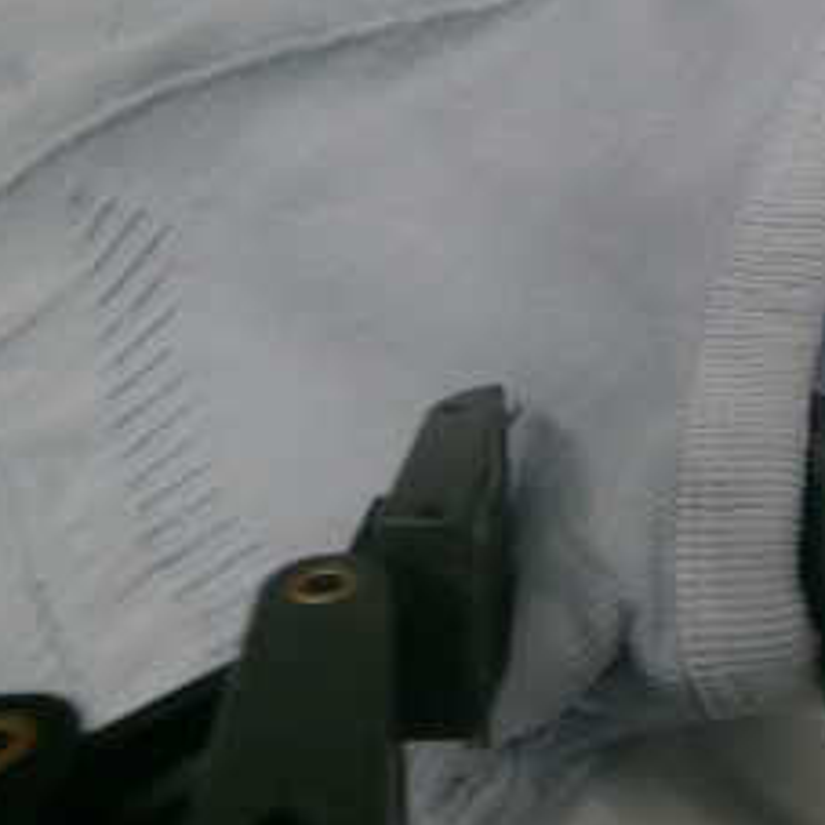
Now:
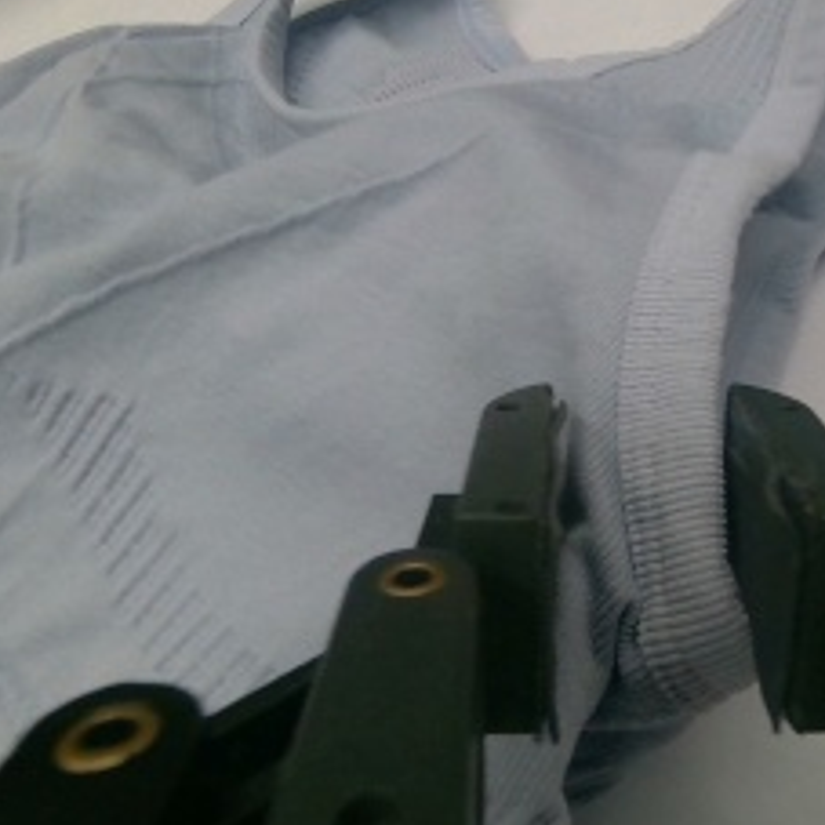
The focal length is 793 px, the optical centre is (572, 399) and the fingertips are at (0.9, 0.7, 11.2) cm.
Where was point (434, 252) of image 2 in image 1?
[504, 117]
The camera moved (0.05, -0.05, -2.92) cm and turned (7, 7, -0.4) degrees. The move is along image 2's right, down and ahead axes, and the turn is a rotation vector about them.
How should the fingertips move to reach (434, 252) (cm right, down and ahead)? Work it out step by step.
Match in image 1: (504, 117)
Lens distortion: small
Without the rotation = (504, 117) rotated by (-7, -7, 0.4) degrees = (411, 217)
Disparity in y = 217 - 252 = -35 px
Pixels from centre = 217 - 399 = -182 px
Depth = (focal length * move down - pixels from centre * move ahead) / disparity = (793 * (-0.05) - (-182) * (-2.92)) / (-35) = (-39.65 - 531.44) / (-35) = -571.09 / (-35) = 16.3 cm
Right of the camera = (x - centre x) * depth / focal length = (434 - 572) * 16.3 / 793 = -2.8 cm
Down from the camera = (y - centre y) * depth / focal length = (252 - 399) * 16.3 / 793 = -3.0 cm
Offset = (right, down, depth) - fingertips = (-2.8, -3.0, 16.3) - (0.9, 0.7, 11.2) = (-3.7, -3.7, 5.1) cm
Would the fingertips close on that exact spot? no
